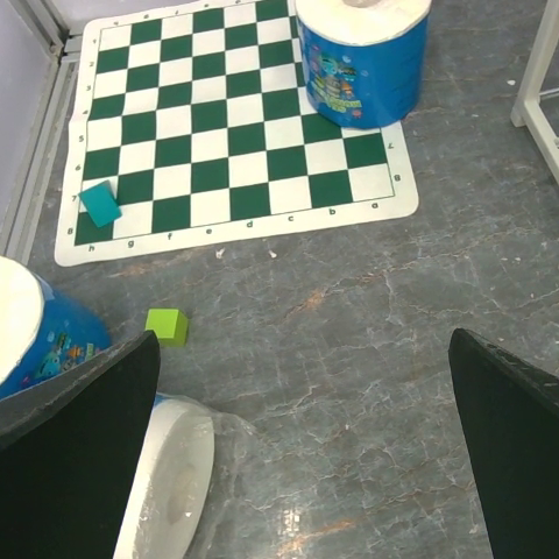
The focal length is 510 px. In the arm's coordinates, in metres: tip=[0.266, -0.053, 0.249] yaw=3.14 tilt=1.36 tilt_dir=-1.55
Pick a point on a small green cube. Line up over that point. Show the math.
Small green cube: at (167, 320)
Going straight down, the gripper lands at: (348, 460)
Error right in the picture ≈ -0.135 m
Error up in the picture ≈ 0.104 m
Picture right, in the arm's axes = (cos(yaw), sin(yaw)) = (cos(3.14), sin(3.14)) = (-1.000, 0.002)
Picture up, in the arm's axes = (-sin(yaw), cos(yaw)) = (-0.002, -1.000)
Move = error right × picture right + error up × picture up = -0.135 × (-1.000, 0.002) + 0.104 × (-0.002, -1.000) = (0.135, -0.104) m
Goal = tip + move = (0.266, -0.053) + (0.135, -0.104) = (0.401, -0.157) m
Distance to move = √(0.135² + (-0.104)²) = 0.170 m
Lined up to begin with (within 0.02 m)? 0.170 ≥ 0.02, so no
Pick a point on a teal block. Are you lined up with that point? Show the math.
Teal block: at (94, 197)
Going straight down, the gripper lands at: (348, 460)
Error right in the picture ≈ -0.221 m
Error up in the picture ≈ 0.231 m
Picture right, in the arm's axes = (cos(yaw), sin(yaw)) = (cos(3.14), sin(3.14)) = (-1.000, 0.002)
Picture up, in the arm's axes = (-sin(yaw), cos(yaw)) = (-0.002, -1.000)
Move = error right × picture right + error up × picture up = -0.221 × (-1.000, 0.002) + 0.231 × (-0.002, -1.000) = (0.221, -0.231) m
Goal = tip + move = (0.266, -0.053) + (0.221, -0.231) = (0.487, -0.284) m
Distance to move = √(0.221² + (-0.231)²) = 0.320 m
Lined up (within 0.02 m)? 0.320 ≥ 0.02, so no
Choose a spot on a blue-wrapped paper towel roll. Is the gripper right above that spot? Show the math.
Blue-wrapped paper towel roll: at (362, 35)
Going straight down, the gripper lands at: (348, 460)
Error right in the picture ≈ 0.031 m
Error up in the picture ≈ 0.299 m
Picture right, in the arm's axes = (cos(yaw), sin(yaw)) = (cos(3.14), sin(3.14)) = (-1.000, 0.002)
Picture up, in the arm's axes = (-sin(yaw), cos(yaw)) = (-0.002, -1.000)
Move = error right × picture right + error up × picture up = 0.031 × (-1.000, 0.002) + 0.299 × (-0.002, -1.000) = (-0.032, -0.299) m
Goal = tip + move = (0.266, -0.053) + (-0.032, -0.299) = (0.234, -0.352) m
Distance to move = √((-0.032)² + (-0.299)²) = 0.301 m
Lined up (within 0.02 m)? 0.301 ≥ 0.02, so no
